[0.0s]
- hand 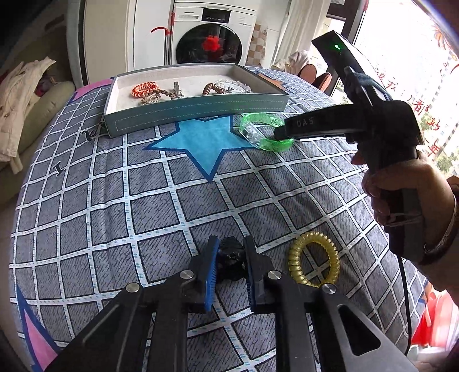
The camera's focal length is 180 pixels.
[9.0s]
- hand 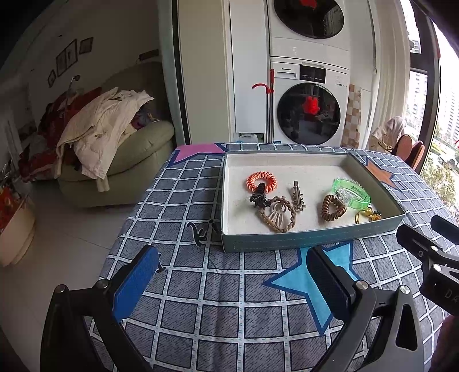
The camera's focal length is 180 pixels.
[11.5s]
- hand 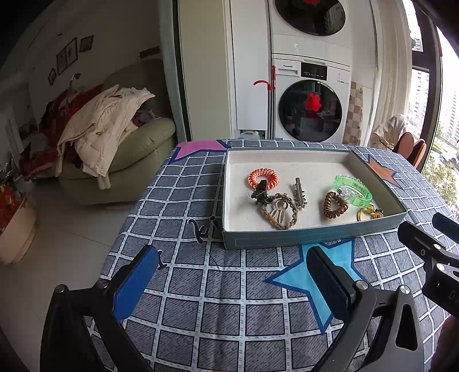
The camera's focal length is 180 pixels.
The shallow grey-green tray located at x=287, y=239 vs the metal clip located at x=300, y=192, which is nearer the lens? The shallow grey-green tray
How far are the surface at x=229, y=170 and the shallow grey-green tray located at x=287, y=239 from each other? 18.7 centimeters
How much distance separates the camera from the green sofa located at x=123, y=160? 79.0 centimeters
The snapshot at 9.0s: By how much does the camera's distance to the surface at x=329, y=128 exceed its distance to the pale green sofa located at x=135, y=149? 35.4 centimeters
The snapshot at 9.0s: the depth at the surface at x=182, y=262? 19.9 centimeters
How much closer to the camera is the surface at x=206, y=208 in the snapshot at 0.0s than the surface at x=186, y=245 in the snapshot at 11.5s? 6.9 centimeters
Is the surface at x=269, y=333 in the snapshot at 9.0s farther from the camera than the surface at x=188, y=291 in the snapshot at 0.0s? Yes
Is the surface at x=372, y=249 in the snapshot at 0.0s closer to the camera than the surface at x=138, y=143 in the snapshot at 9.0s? Yes
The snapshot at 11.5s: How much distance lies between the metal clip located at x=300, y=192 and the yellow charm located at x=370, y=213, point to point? 13.2 centimeters
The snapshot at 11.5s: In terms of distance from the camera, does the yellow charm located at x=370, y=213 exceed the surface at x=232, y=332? Yes
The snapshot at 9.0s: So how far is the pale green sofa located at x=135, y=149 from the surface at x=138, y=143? 3.4 centimeters
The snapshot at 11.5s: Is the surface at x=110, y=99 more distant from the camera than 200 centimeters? No
